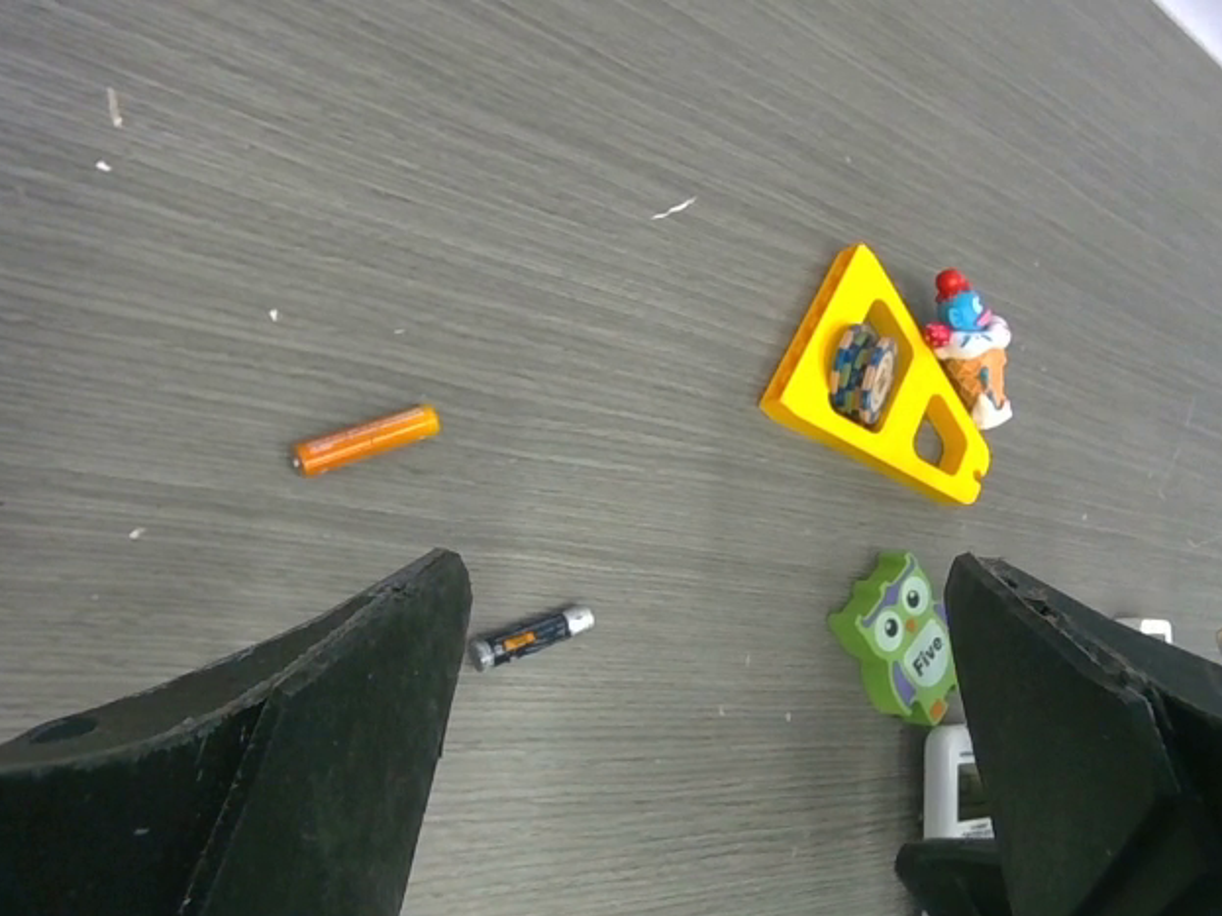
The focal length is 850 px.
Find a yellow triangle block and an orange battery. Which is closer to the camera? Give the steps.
Yellow triangle block: pixel (856, 299), depth: about 38.4 cm
Orange battery: pixel (399, 430), depth: about 26.2 cm
Comparison: 26.2 < 38.4
Closer: orange battery
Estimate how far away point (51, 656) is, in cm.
21.4
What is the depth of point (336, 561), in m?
0.256
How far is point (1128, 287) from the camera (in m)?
0.568
